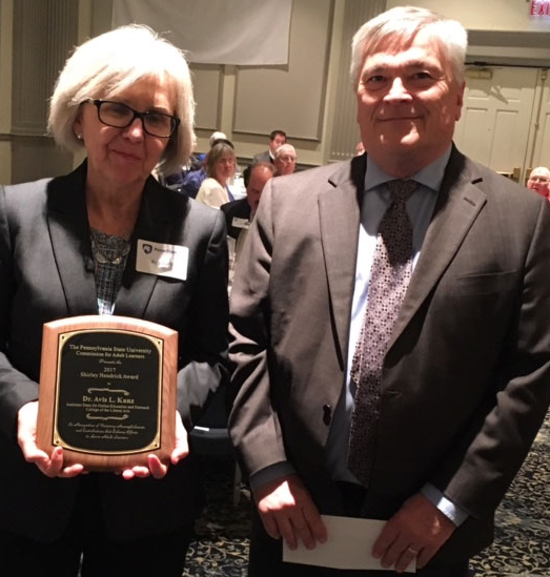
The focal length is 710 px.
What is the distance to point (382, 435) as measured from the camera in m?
1.31

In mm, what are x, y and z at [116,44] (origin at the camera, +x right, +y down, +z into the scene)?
(-297, -457, 1321)

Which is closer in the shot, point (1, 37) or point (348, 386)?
point (348, 386)

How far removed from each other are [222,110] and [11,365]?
8385 mm

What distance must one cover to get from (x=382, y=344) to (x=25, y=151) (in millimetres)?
8898

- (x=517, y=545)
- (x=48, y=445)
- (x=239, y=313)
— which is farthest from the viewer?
(x=517, y=545)

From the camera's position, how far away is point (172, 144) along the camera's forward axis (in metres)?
1.46

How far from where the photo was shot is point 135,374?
1.22 metres

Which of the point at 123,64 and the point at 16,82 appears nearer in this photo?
the point at 123,64

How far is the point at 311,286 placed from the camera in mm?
1350

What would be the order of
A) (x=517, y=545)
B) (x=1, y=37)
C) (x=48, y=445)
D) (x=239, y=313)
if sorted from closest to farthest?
(x=48, y=445)
(x=239, y=313)
(x=517, y=545)
(x=1, y=37)

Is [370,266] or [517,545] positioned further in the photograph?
[517,545]

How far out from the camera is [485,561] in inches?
113

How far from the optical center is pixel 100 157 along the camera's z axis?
1.34 meters

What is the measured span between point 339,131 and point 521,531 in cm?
646

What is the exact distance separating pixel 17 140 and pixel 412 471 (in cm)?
892

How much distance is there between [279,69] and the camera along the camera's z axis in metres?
9.05

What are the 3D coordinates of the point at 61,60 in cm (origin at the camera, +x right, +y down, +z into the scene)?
(-289, -309, 952)

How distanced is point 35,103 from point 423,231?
8.93m

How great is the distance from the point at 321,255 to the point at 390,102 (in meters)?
0.31

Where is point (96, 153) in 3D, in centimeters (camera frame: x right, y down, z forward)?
(-34, -26, 135)

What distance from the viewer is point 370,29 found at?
134 centimetres

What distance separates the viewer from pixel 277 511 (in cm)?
135
